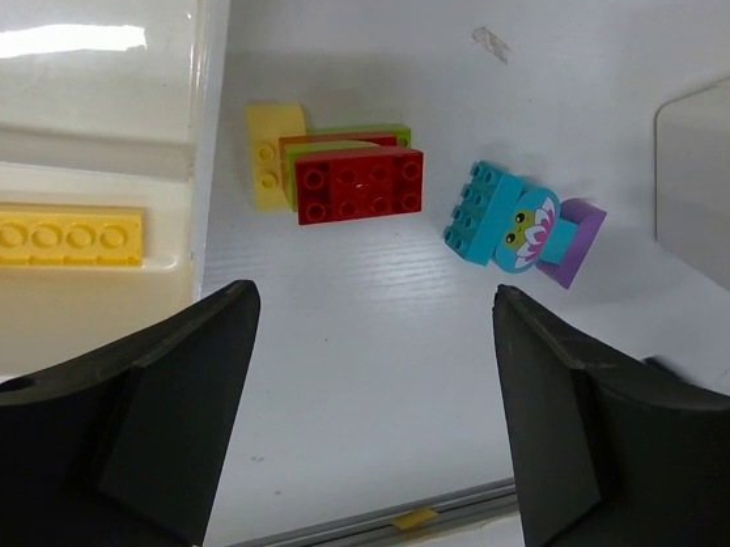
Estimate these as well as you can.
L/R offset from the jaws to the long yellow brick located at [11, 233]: 19 centimetres left.
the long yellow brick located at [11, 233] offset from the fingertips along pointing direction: 9 centimetres.
